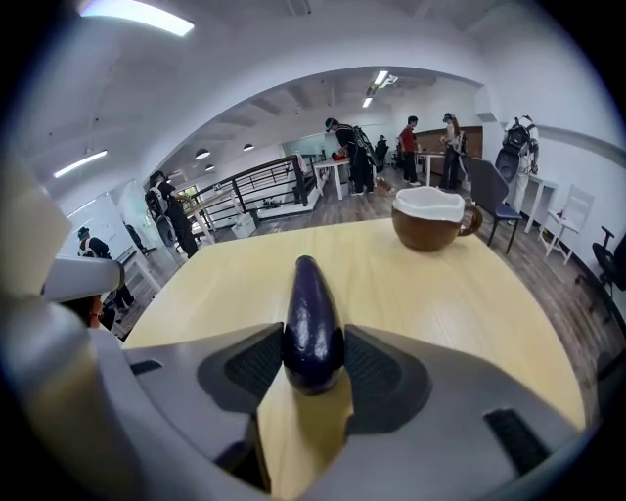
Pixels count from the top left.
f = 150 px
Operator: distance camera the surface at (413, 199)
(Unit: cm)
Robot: approx. 18.6 centimetres
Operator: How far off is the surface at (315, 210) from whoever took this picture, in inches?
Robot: approx. 102.6 inches
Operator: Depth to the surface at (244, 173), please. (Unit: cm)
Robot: approx. 232.2 centimetres
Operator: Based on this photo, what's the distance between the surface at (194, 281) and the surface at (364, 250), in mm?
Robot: approx. 307 millimetres
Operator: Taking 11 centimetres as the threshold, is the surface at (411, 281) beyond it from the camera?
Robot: yes
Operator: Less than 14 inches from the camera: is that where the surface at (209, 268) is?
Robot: yes
